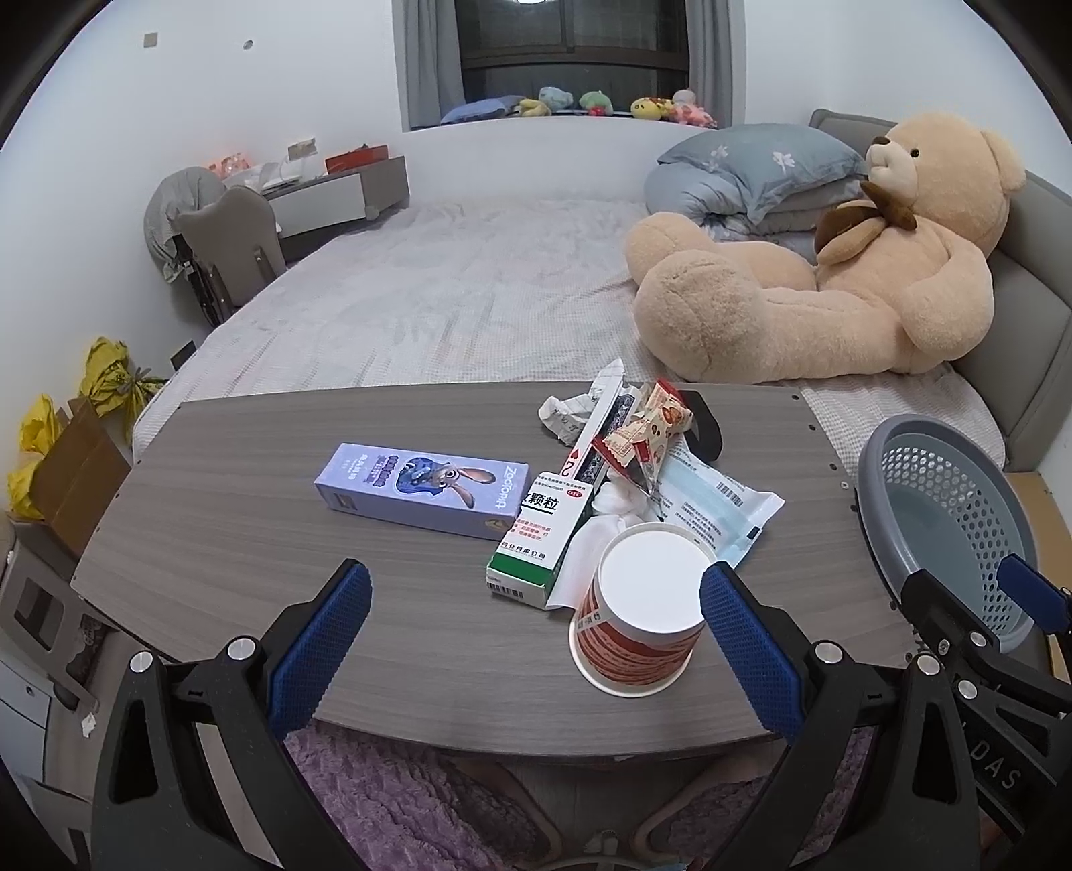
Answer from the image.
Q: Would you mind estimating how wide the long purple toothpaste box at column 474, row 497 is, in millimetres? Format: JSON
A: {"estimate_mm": 51}
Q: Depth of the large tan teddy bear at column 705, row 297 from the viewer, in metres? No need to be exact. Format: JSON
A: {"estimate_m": 0.42}
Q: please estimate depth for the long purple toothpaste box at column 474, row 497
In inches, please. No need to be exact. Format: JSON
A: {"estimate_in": 10}
